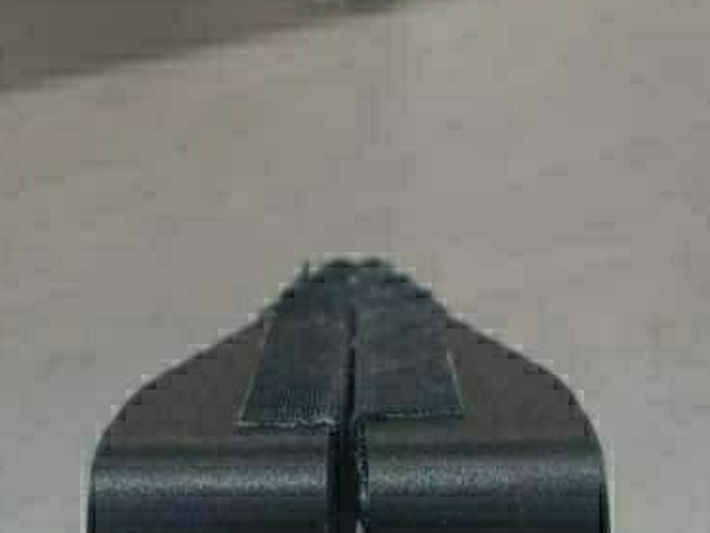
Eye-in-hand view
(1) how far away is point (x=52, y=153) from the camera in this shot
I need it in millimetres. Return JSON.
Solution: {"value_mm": 2789}
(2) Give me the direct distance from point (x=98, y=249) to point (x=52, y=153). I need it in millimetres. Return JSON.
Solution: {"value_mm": 489}
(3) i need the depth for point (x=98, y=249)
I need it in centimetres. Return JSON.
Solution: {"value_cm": 239.2}
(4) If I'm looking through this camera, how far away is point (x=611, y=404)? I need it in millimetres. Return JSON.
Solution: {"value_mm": 1845}
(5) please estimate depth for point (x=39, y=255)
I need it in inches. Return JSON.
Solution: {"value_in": 94.0}
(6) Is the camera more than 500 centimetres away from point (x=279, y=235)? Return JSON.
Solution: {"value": false}
